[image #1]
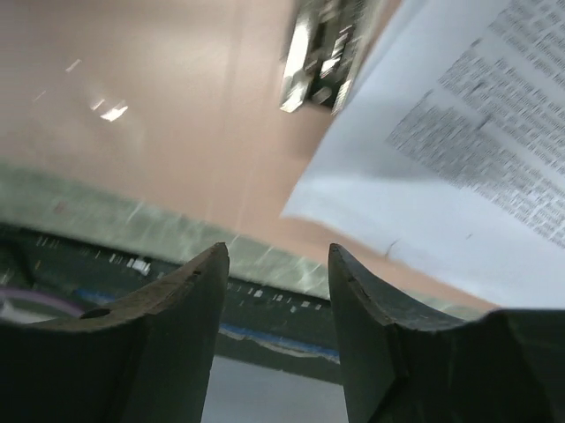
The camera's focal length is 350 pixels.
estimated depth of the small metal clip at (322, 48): 15 centimetres.
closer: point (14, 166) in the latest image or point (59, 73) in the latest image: Point (59, 73) in the latest image.
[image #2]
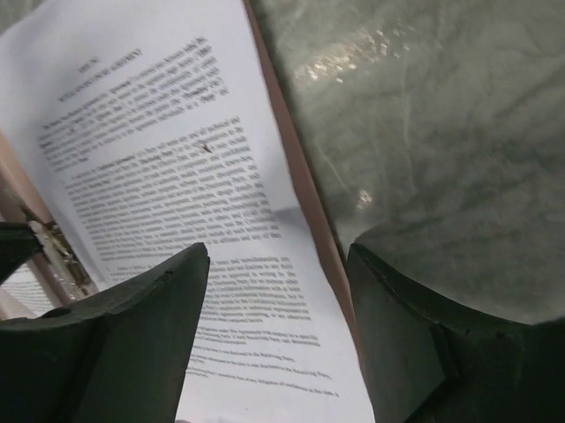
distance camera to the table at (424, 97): 11 centimetres.
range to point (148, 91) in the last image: 17 centimetres.
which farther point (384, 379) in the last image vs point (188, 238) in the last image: Point (188, 238) in the last image.
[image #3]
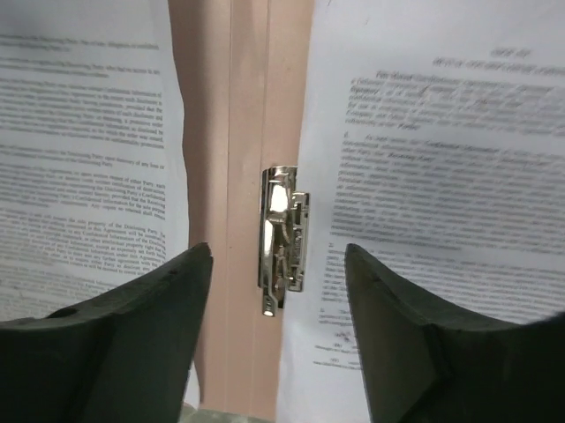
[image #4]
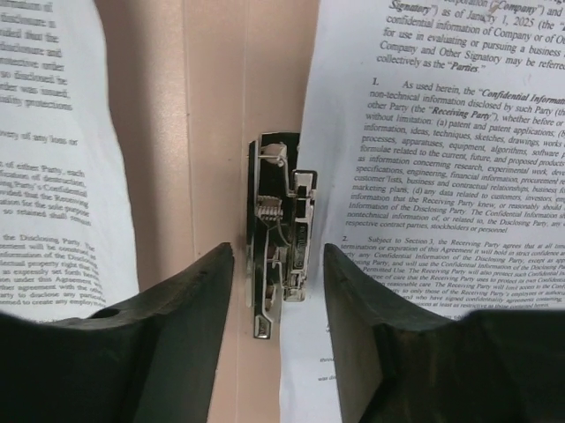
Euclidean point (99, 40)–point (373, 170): 11 centimetres.
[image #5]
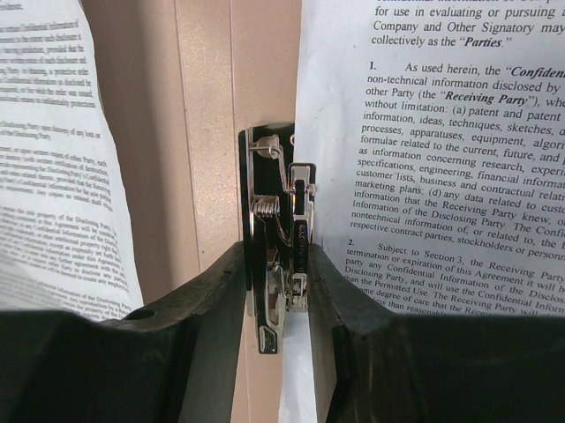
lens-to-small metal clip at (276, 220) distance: 13 centimetres.
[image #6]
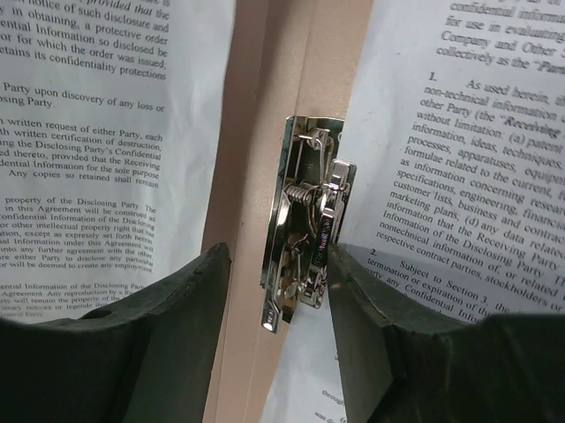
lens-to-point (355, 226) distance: 14 centimetres.
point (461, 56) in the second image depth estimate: 10 centimetres.
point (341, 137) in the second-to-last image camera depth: 13 centimetres.
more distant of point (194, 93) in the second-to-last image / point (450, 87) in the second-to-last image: Point (194, 93) in the second-to-last image.
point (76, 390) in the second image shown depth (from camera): 6 centimetres.
